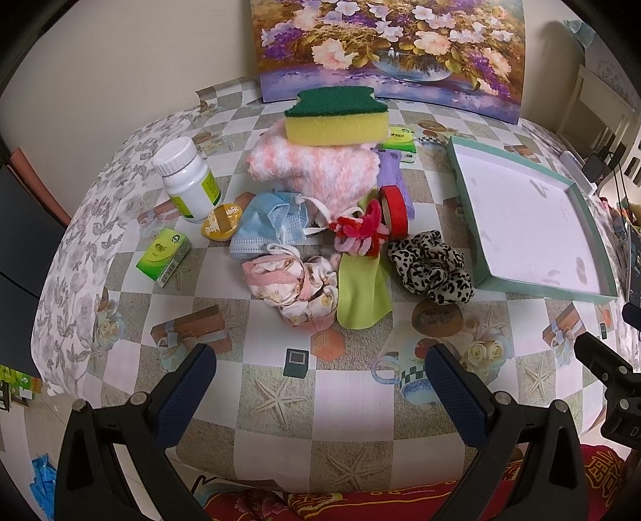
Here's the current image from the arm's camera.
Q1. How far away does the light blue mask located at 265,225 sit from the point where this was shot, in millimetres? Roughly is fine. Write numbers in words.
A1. two hundred sixteen millimetres

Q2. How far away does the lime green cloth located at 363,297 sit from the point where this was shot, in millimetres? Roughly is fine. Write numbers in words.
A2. one hundred ninety-eight millimetres

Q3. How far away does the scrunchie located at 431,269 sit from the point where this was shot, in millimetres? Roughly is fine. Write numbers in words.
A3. one hundred ninety-seven millimetres

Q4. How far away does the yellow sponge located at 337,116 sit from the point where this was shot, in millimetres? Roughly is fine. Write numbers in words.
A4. one hundred forty-three millimetres

